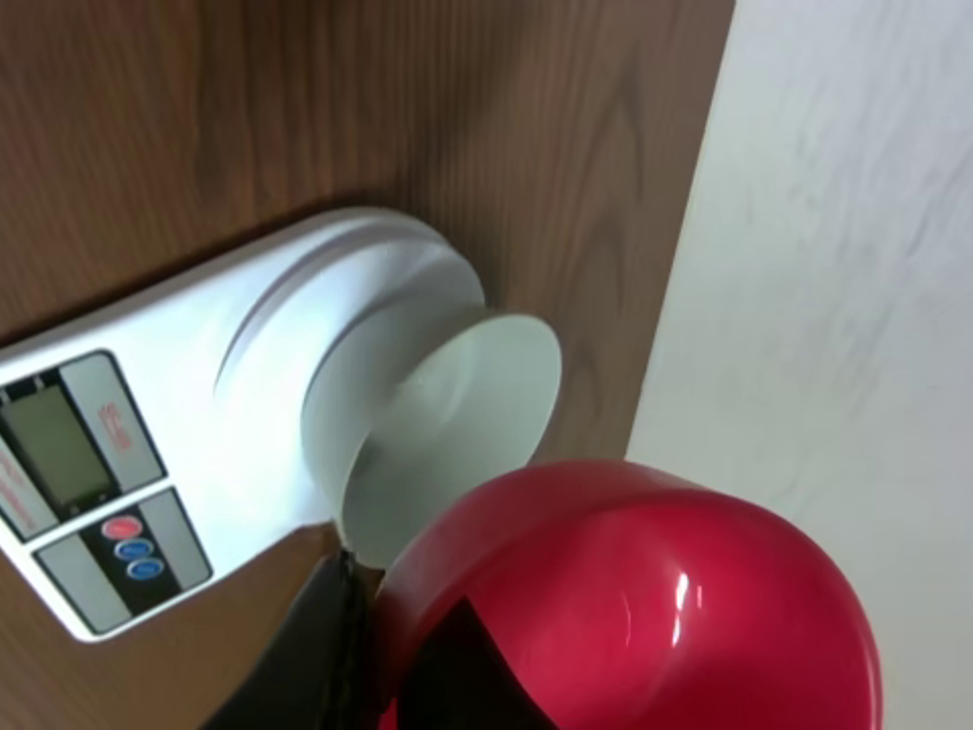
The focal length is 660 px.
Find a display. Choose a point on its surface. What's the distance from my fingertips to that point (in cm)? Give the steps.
Where the fingertips would meet: at (383, 598), depth ≈ 9.5 cm
Display: at (41, 418), depth ≈ 21.5 cm
Forward = object depth − fingertip depth = 21.5 − 9.5 = 12.0 cm
Right of the fingertips ≈ -11.4 cm
Down from the fingertips ≈ -1.6 cm
Total distance = √(forward² + right² + down²) = √(12.0² + (-11.4)² + (-1.6)²) = 16.6 cm
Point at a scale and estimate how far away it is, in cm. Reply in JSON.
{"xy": [301, 388], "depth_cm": 25.7}
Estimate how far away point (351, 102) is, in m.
0.252
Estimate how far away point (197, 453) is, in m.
0.260
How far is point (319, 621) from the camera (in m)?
0.073
